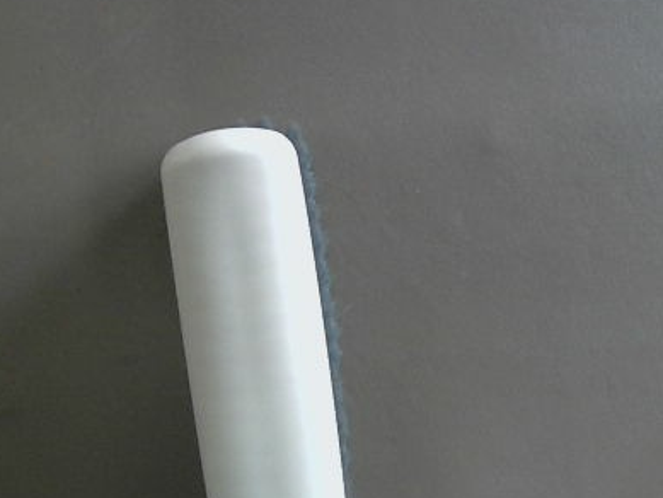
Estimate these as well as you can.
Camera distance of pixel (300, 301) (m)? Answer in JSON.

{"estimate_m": 0.230}

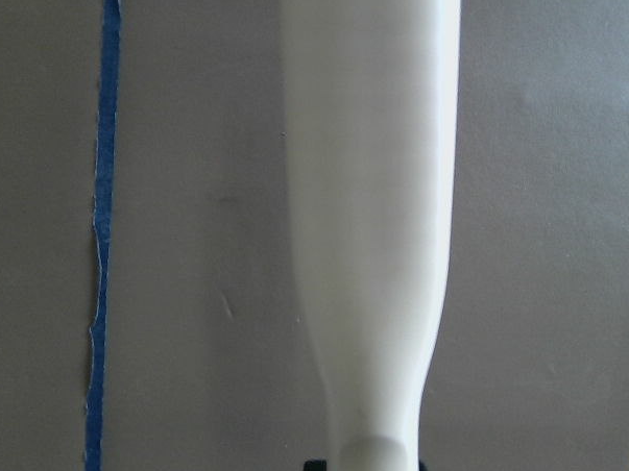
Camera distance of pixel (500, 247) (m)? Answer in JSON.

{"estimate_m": 0.325}

